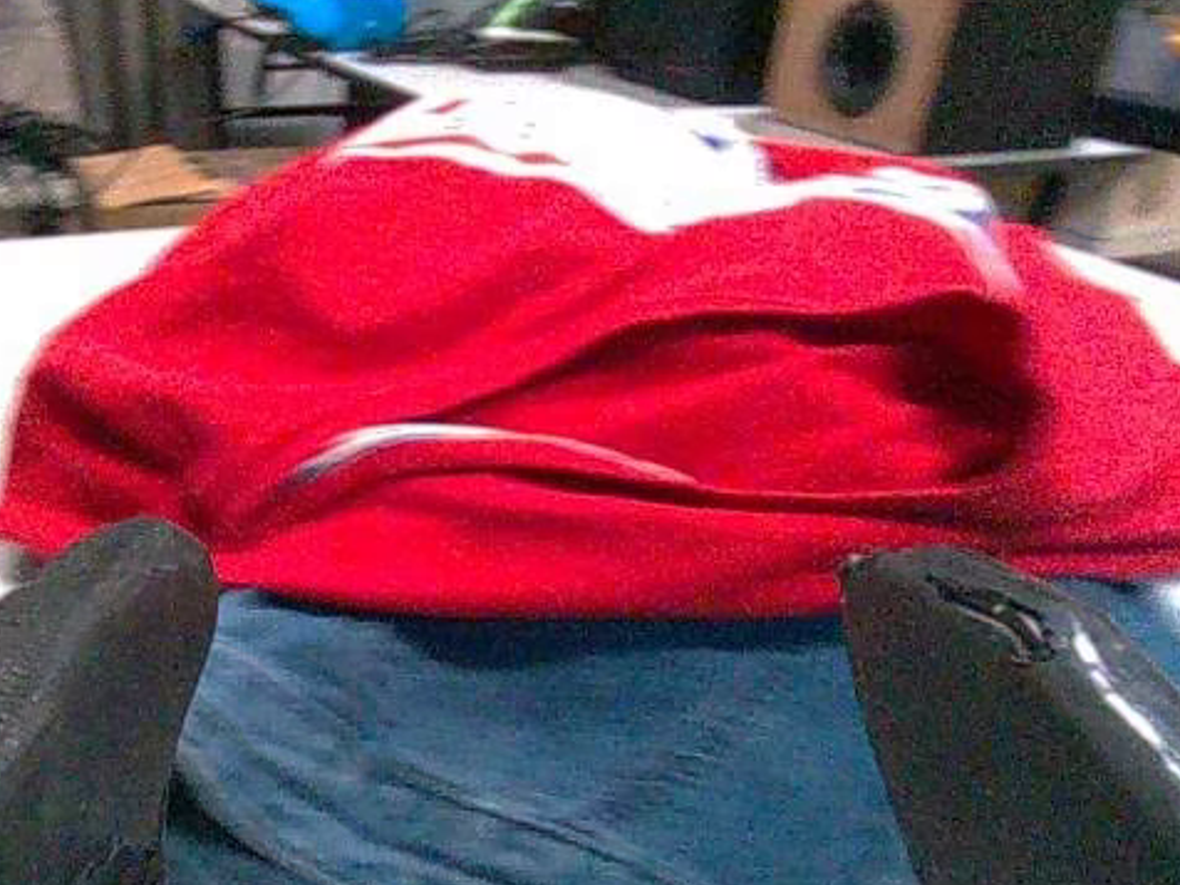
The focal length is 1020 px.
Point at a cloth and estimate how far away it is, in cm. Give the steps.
Position in the image: (504, 360)
Endpoints: (40, 354), (1166, 354)
Span in pixels = 1166 - 40 = 1126 px
Physical span ≈ 31.5 cm
Distance from the camera = focal length · physical span / span in pixels = 1020 · 31.5 / 1126 = 28.5 cm
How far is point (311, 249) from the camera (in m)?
0.310
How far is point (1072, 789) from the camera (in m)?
0.066
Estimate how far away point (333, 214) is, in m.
0.315
